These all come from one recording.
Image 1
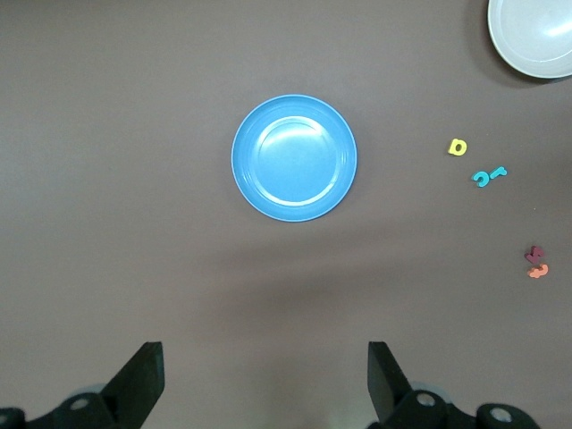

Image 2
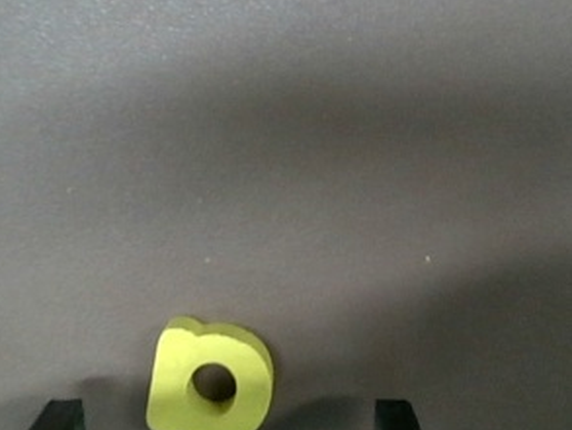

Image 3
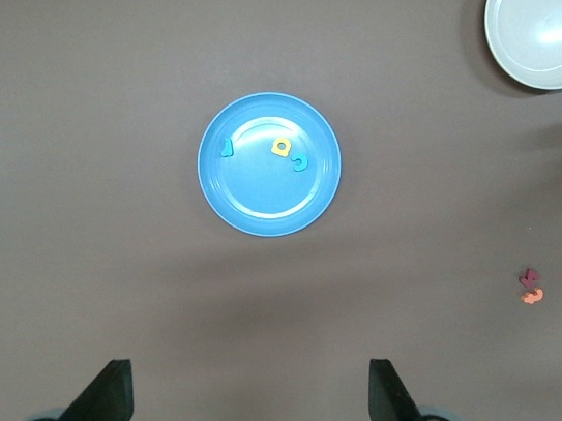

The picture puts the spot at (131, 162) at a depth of 57 cm.
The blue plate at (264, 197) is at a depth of 58 cm.
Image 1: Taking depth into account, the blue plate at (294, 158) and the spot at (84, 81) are 37 cm apart.
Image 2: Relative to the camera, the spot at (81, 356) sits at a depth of 17 cm.
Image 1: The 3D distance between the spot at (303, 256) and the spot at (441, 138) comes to 30 cm.
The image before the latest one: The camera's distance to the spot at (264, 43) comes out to 15 cm.
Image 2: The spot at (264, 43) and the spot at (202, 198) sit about 3 cm from each other.
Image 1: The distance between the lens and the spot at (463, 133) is 55 cm.
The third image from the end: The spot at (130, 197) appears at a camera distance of 59 cm.
